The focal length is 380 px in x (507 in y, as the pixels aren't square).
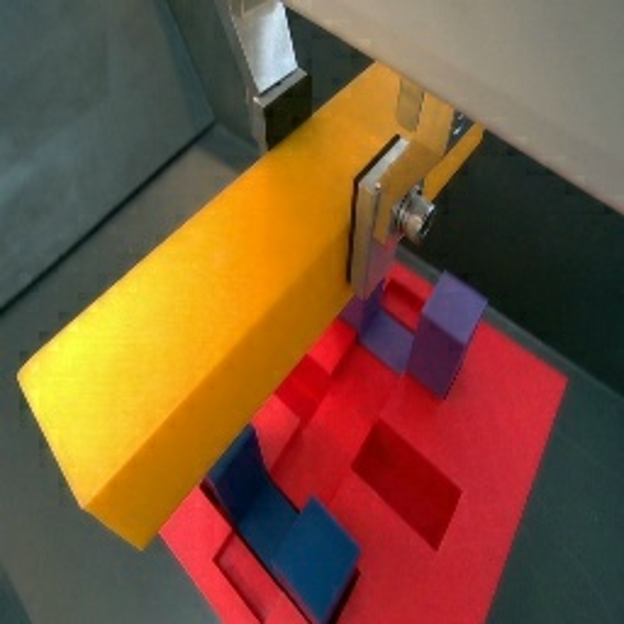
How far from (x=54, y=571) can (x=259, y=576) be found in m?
0.164

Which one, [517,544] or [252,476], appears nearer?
[252,476]

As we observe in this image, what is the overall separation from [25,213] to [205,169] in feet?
0.637

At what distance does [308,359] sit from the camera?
0.290 m

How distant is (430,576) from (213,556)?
0.416 ft

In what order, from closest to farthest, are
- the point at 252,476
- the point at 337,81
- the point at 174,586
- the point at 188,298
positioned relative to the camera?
1. the point at 188,298
2. the point at 252,476
3. the point at 174,586
4. the point at 337,81

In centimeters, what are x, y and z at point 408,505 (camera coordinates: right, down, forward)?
(7.4, 10.5, 27.3)

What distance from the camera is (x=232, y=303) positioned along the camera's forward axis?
4.03 inches

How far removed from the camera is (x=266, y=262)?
0.109 metres

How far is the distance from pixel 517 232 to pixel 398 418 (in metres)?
0.162

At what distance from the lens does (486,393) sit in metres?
0.264

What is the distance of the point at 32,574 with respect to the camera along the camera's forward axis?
0.903 feet

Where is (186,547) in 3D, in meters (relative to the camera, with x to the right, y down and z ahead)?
(-0.072, 0.107, 0.229)

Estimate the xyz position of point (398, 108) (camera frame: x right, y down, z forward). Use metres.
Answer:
(0.033, -0.054, 0.135)

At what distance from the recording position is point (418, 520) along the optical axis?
26.7 cm

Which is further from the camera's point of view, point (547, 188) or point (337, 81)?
point (337, 81)

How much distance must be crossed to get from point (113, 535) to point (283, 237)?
0.862 feet

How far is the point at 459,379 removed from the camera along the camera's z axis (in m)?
0.270

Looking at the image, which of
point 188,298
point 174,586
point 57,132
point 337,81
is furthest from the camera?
point 57,132

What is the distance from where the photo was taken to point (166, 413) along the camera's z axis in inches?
3.48

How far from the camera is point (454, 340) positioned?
0.223m

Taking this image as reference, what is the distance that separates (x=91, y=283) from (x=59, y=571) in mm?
209

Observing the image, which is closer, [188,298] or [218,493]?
[188,298]
